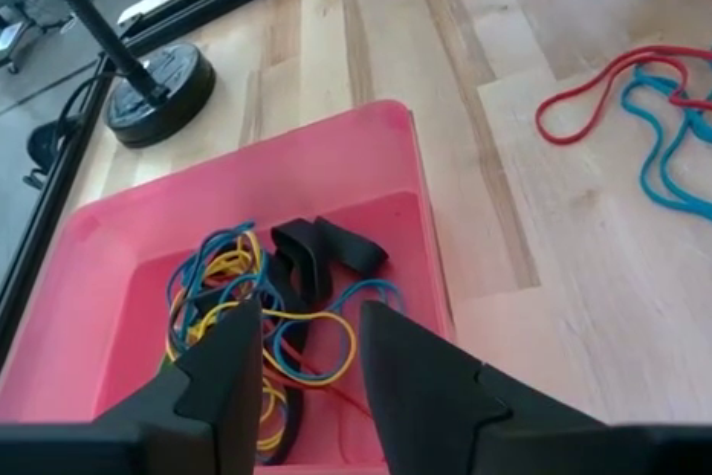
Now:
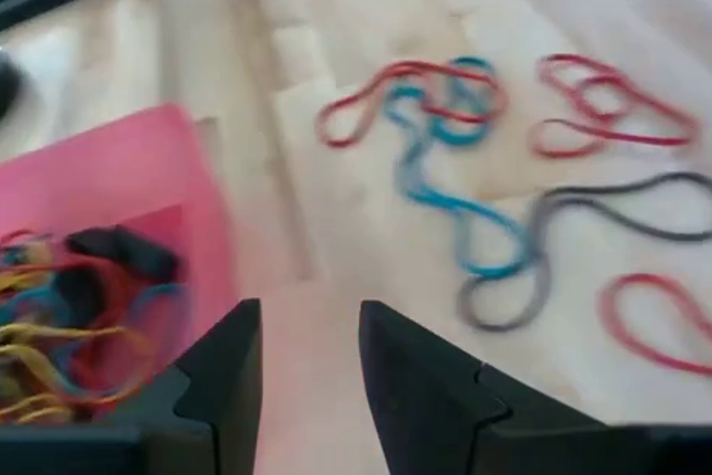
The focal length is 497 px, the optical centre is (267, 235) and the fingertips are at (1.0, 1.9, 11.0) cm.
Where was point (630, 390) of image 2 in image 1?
out of view
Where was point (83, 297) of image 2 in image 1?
[292, 285]
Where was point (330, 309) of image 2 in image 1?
[560, 321]
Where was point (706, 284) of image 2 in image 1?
out of view
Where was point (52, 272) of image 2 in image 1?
[261, 260]
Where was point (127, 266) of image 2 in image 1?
[334, 259]
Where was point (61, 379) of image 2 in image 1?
[274, 360]
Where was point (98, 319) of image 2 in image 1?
[309, 308]
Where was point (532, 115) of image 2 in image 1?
out of view
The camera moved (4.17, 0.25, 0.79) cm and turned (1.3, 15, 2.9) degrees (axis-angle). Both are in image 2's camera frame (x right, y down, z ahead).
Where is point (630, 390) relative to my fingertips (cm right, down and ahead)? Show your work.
Same point in image 1: out of view, so can't triangulate
Depth: about 18.6 cm
Right of the camera: about 13.8 cm
Down from the camera: about 5.9 cm
Offset = (right, down, depth) - fingertips = (13.8, 5.9, 18.6) - (1.0, 1.9, 11.0) = (12.8, 4.0, 7.6) cm
Between the fingers? no
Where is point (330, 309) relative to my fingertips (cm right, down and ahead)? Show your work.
Same point in image 1: (560, 321)
Lens distortion: small
Without the rotation = (560, 321) rotated by (-1.3, -15, -2.9) degrees = (409, 313)
Shift in x = 409 - 330 = 79 px
Pixels from centre = 409 - 267 = 142 px
Depth = (focal length * move right - pixels from centre * move ahead) / shift = (497 * 4.17 - 142 * 0.79) / 79 = (2072.49 - 112.18) / 79 = 1960.31 / 79 = 24.8 cm
Right of the camera = (x - centre x) * depth / focal length = (330 - 267) * 24.8 / 497 = 3.1 cm
Down from the camera = (y - centre y) * depth / focal length = (309 - 235) * 24.8 / 497 = 3.7 cm
Offset = (right, down, depth) - fingertips = (3.1, 3.7, 24.8) - (1.0, 1.9, 11.0) = (2.1, 1.8, 13.8) cm
Between the fingers? no
